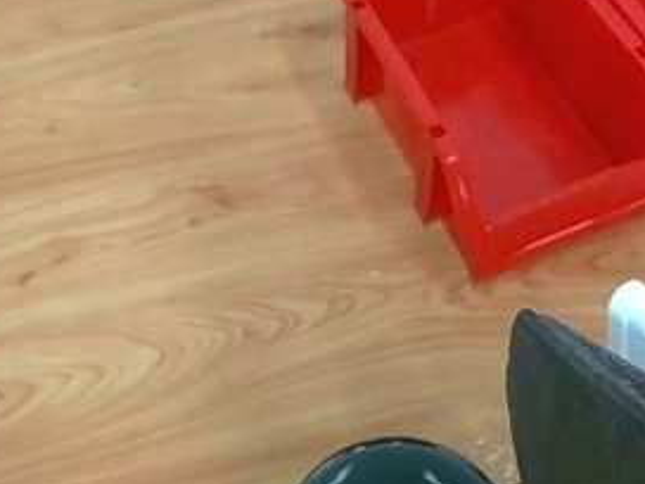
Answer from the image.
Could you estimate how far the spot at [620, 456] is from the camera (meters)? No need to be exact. Approx. 0.11 m.
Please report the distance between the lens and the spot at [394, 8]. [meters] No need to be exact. Approx. 0.58 m.
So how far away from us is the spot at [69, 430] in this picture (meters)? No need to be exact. Approx. 0.50 m.
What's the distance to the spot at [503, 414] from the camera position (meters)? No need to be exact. Approx. 0.50 m.
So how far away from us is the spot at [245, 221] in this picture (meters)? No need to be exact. Approx. 0.56 m.
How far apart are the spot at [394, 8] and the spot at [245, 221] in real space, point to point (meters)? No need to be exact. Approx. 0.15 m.
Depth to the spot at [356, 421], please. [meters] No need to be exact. Approx. 0.50 m.
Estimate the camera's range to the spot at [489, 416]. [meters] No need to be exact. Approx. 0.50 m.
